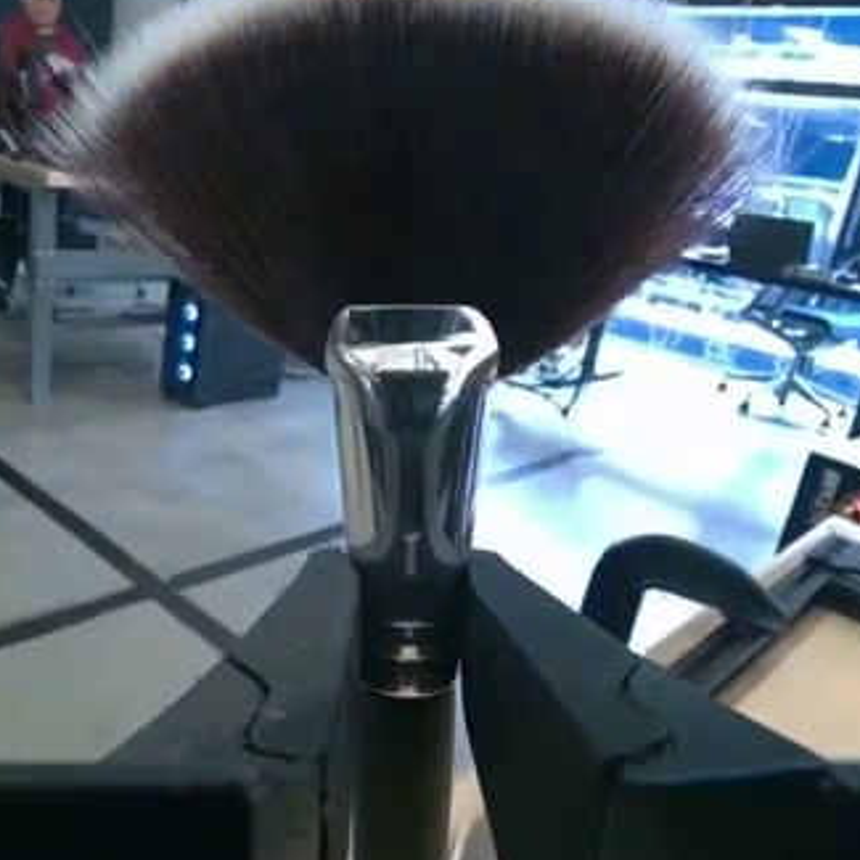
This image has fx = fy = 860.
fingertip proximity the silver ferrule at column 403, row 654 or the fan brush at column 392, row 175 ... silver ferrule
